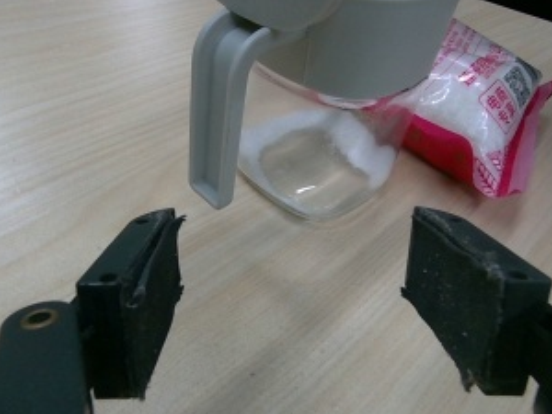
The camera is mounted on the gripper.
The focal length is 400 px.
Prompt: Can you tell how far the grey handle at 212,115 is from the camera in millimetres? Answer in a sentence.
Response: The grey handle at 212,115 lies at roughly 140mm from the camera.

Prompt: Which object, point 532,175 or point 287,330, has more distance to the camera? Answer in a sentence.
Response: Measured from the camera, the farther of point 532,175 and point 287,330 is point 532,175.

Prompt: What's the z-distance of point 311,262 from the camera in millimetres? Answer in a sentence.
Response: Relative to the camera, point 311,262 sits at a depth of 178mm.

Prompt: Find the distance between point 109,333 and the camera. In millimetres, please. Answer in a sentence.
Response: From the look of it, point 109,333 is 67mm from the camera.

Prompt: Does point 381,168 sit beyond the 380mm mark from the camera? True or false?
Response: False

